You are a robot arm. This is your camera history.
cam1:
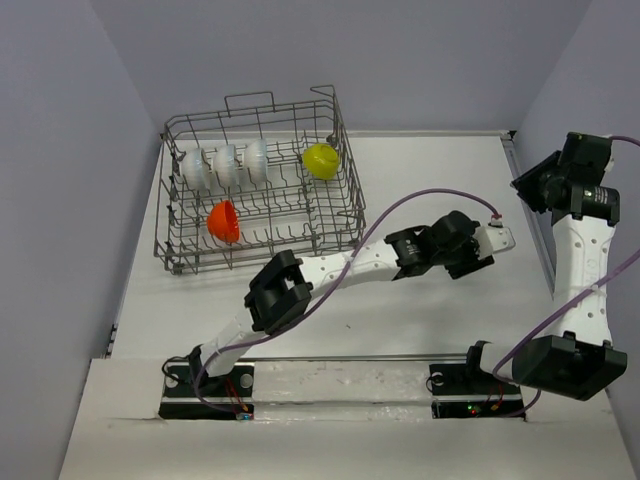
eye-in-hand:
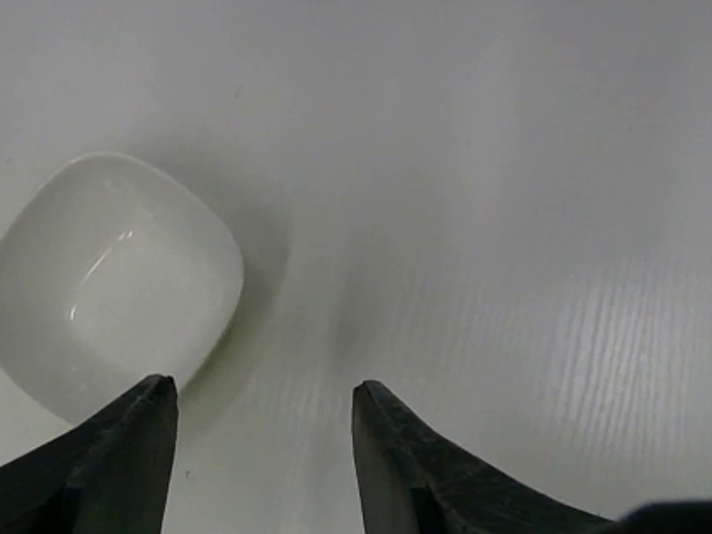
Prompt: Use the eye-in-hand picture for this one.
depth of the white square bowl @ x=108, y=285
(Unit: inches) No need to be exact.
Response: 12 inches

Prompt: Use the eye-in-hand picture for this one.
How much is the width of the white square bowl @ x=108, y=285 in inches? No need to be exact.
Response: 4 inches

